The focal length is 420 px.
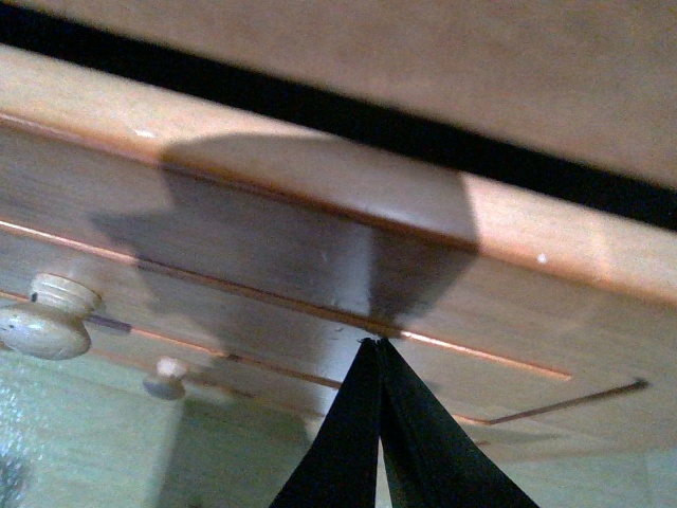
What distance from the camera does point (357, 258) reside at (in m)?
0.069

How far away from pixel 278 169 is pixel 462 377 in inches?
2.90

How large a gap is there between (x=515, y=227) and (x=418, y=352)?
0.046m

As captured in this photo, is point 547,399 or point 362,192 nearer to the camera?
point 362,192

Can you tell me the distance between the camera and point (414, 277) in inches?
2.77

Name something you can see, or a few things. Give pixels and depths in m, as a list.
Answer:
- drawer (317, 243): 0.067 m

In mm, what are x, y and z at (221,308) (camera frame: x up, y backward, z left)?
(-12, -101, 28)

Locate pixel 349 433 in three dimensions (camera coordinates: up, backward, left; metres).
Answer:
(-0.028, -0.069, -0.002)

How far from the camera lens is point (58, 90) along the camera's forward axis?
0.061 metres

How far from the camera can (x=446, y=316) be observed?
8.0cm

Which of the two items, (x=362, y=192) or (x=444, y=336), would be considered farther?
(x=444, y=336)

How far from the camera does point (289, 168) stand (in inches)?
2.39

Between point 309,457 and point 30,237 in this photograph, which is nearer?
point 309,457

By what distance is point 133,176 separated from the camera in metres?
0.063

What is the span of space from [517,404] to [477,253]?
0.074 meters

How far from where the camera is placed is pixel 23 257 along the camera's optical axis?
0.334 feet

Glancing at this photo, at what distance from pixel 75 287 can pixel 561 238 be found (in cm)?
11.5

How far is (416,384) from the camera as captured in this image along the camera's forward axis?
8.0cm
